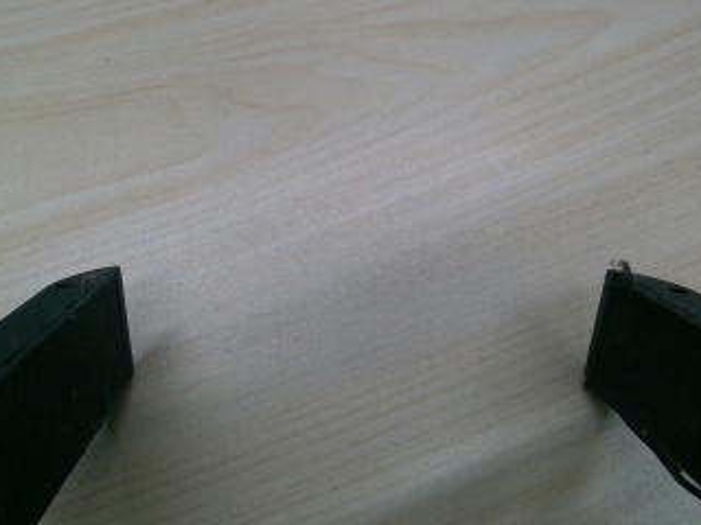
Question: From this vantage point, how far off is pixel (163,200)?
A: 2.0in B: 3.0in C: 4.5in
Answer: C: 4.5in

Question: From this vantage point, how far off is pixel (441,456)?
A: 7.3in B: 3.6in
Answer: B: 3.6in

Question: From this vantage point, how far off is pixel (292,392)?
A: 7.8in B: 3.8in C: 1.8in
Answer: B: 3.8in

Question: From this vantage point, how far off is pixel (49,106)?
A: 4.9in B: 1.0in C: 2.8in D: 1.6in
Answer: A: 4.9in

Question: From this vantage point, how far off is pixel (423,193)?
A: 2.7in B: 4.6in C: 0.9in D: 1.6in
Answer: B: 4.6in

